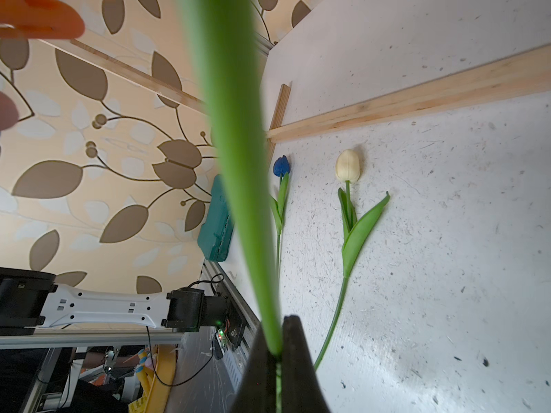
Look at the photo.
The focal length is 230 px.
Q: Straight-line distance, the blue tulip at pixel (281,166) to the spot at pixel (363,277)? Roughly is fine. Tell me briefly.
A: Estimated: 269 mm.
Q: Which is the more distant of the spot at pixel (152,98) and the blue tulip at pixel (281,166)? Answer in a sentence.
A: The more distant is the spot at pixel (152,98).
Q: The spot at pixel (519,160) to the spot at pixel (549,278), how far? Roughly is fine. Tell me briefly.
A: roughly 87 mm
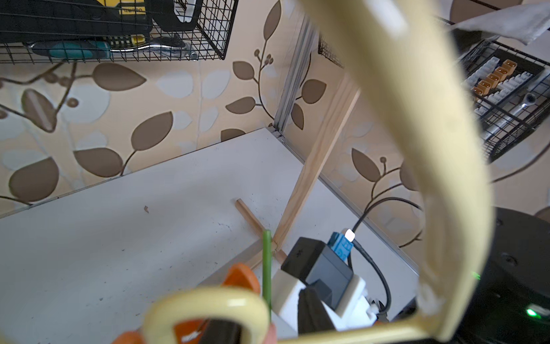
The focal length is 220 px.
Q: Straight-line distance, the spot at pixel (218,342) to the spot at pixel (466,73)? Roughly is fine. Tell me briefly.
A: Estimated: 497 mm.
Q: Which is the more distant of the spot at pixel (233,80) and the spot at pixel (218,342)? Answer in a sentence.
A: The more distant is the spot at pixel (233,80).
Q: The spot at pixel (101,235) to the spot at pixel (84,228), how far? Roughly is fine. Tell me briefly.
A: roughly 35 mm
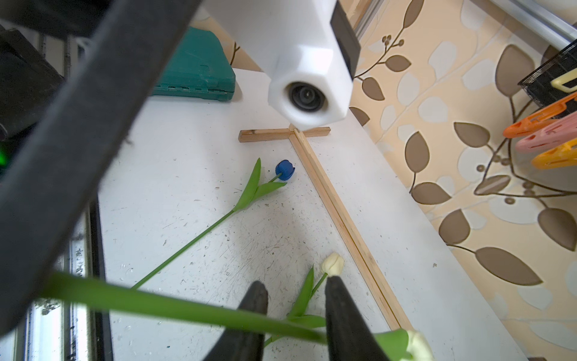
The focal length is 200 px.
Q: Straight-line distance, the spot at pixel (189,345) to the spot at pixel (100,239)? Roughly is fine. Tell me briefly.
A: Estimated: 169 mm.
Q: Which is the more distant of the spot at pixel (294,87) and the spot at pixel (100,239)? Answer in a sentence.
A: The more distant is the spot at pixel (100,239).
Q: The spot at pixel (413,87) to the spot at pixel (294,87), how far? Roughly is fine. Tell me briefly.
A: roughly 640 mm
